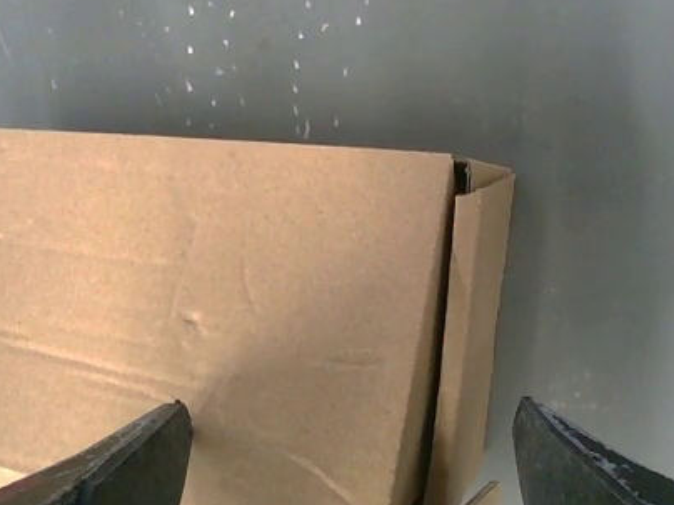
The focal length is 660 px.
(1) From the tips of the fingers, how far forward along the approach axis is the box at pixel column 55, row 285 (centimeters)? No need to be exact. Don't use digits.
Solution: four centimetres
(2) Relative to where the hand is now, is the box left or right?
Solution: left
